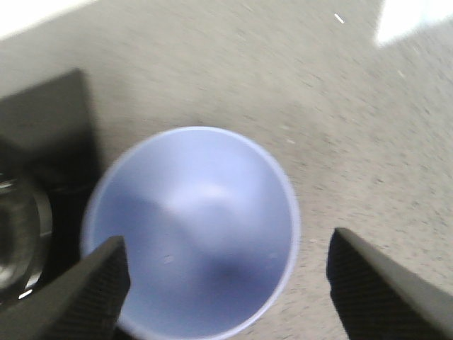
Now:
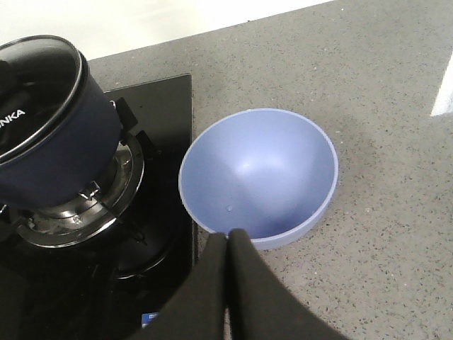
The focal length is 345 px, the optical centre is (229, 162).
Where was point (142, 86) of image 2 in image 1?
[18, 94]
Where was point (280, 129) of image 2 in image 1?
[213, 150]
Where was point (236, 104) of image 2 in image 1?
[150, 104]
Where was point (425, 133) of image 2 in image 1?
[388, 114]
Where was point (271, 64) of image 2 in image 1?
[185, 39]
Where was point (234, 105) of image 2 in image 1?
[148, 105]
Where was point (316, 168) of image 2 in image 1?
[267, 196]
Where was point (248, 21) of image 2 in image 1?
out of view
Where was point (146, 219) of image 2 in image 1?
hidden
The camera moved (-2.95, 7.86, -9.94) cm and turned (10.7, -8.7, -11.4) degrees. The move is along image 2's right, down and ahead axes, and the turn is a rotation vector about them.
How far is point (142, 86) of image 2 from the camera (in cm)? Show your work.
Match in image 1: (18, 94)
Lens distortion: small
With the camera's turn undone = (18, 94) rotated by (-10.7, 8.7, 11.4) degrees = (98, 130)
Parallax in x = 98 - 142 = -44 px
Pixels from centre = 98 - 229 = -131 px
Depth = (focal length * move right - pixels from centre * move ahead) / parallax = (345 * (-2.95) - (-131) * (-9.94)) / (-44) = (-1017.75 - 1302.14) / (-44) = -2319.89 / (-44) = 52.7 cm
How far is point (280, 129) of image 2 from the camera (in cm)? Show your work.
Match in image 1: (213, 150)
Lens distortion: small
With the camera's turn undone = (213, 150) rotated by (-10.7, 8.7, 11.4) degrees = (262, 217)
Parallax in y = 217 - 129 = 88 px
Pixels from centre = 217 - 162 = 55 px
Depth = (focal length * move down - pixels from centre * move ahead) / parallax = (345 * 7.86 - 55 * (-9.94)) / 88 = (2711.7 - (-546.7)) / 88 = 3258.4 / 88 = 37.0 cm
